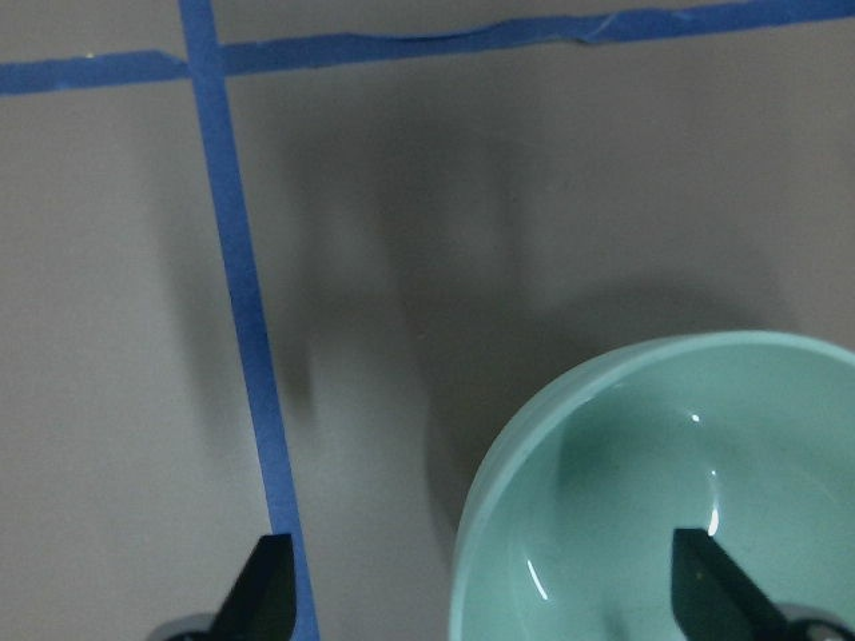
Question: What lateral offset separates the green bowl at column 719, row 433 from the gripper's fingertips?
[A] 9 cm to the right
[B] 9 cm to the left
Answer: A

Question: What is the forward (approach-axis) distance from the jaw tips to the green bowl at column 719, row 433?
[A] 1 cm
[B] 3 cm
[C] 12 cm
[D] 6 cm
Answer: D

